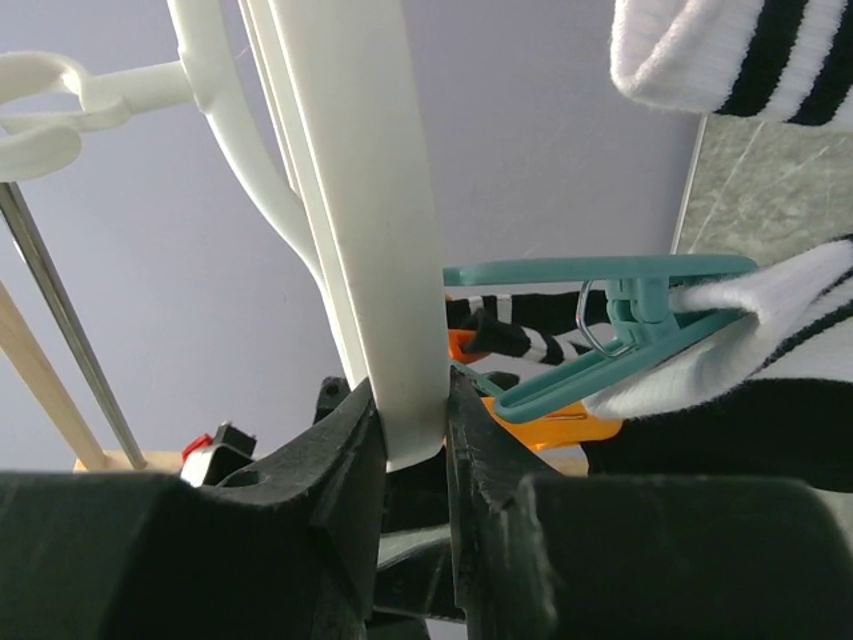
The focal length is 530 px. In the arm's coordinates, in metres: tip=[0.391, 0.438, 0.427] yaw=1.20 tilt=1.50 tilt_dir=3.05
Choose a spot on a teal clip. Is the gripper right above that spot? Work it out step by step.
Teal clip: pixel (653, 334)
Where the gripper would land: (594, 396)
Offset right in the image ~ 0.027 m
Offset up in the image ~ 0.011 m
Image right, in the arm's axes = (cos(yaw), sin(yaw)) = (cos(1.20), sin(1.20)) = (0.362, 0.932)
Image up, in the arm's axes = (-sin(yaw), cos(yaw)) = (-0.932, 0.362)
Move = offset right * image right + offset up * image up = 0.027 * (0.362, 0.932) + 0.011 * (-0.932, 0.362) = (0.000, 0.029) m
Target = tip + move = (0.391, 0.438) + (0.000, 0.029) = (0.391, 0.467) m
Distance to move = sqrt(0.000**2 + 0.029**2) = 0.029 m
Lined up (within 0.02 m)? 0.029 >= 0.02, so no
